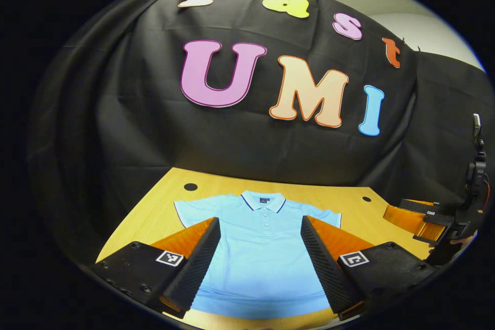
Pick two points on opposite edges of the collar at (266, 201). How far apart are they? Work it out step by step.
Physical span ~ 13.8 cm
Endpoints: (244, 200), (284, 203)
Span in the image = sqrt((284 - 244)**2 + (203 - 200)**2) = 40 px
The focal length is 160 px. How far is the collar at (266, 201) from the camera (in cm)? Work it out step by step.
Depth = focal length * physical span / span in the image = 160 * 13.8 / 40 = 55.2 cm
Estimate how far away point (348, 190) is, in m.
0.706
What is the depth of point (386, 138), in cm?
67.4
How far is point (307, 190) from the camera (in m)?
0.665
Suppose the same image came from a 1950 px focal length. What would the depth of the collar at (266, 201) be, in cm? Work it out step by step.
Depth = focal length * physical span / span in the image = 1950 * 13.8 / 40 = 672.8 cm
